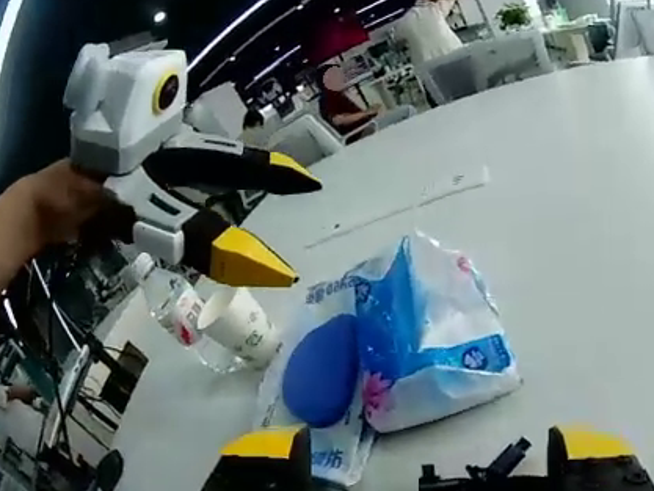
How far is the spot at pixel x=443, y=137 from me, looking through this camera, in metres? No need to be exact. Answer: 0.64m
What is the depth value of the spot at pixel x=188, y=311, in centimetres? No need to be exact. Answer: 36cm
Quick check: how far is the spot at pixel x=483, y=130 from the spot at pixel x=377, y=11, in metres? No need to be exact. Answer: 5.71m
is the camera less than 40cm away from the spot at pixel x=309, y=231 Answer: no
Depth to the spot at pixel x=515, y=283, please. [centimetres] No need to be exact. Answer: 24cm
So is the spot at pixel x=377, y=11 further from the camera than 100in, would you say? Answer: yes
